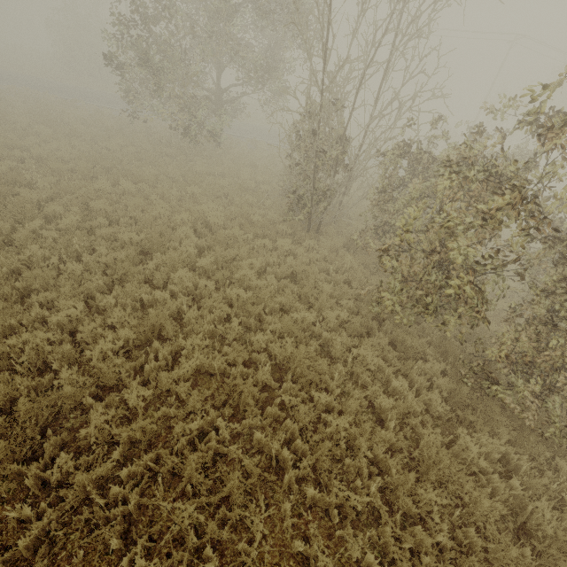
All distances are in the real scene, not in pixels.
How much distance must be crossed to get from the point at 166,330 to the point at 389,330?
5359 mm

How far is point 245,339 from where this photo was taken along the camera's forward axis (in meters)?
6.47

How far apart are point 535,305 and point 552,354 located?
0.87 metres

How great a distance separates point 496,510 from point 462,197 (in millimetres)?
5106

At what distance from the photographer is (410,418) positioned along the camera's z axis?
5465 mm

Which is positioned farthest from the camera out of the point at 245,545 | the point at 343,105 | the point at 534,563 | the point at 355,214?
the point at 355,214

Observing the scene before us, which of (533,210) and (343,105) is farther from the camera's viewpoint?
(343,105)

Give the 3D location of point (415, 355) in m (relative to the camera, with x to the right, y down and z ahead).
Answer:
(3.14, 1.71, 6.71)

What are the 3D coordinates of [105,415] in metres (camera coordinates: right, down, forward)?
(-2.79, 2.08, 4.45)

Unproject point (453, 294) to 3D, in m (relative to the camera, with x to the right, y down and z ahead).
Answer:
(3.26, 0.21, 5.44)

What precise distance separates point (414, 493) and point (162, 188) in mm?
11592

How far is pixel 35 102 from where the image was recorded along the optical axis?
1842cm

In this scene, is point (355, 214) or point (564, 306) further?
point (355, 214)

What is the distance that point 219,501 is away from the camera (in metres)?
4.01

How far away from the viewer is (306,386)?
5.55 m

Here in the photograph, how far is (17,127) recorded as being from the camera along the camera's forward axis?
46.0 ft

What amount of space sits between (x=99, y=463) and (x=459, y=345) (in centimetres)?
812

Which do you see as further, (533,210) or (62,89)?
(62,89)

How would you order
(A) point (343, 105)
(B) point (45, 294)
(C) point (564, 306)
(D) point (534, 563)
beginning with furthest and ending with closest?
(A) point (343, 105) → (B) point (45, 294) → (C) point (564, 306) → (D) point (534, 563)

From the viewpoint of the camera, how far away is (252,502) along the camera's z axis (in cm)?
407

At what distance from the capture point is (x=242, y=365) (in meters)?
5.38

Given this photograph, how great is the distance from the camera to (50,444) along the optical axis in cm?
403

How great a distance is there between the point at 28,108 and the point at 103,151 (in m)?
8.56
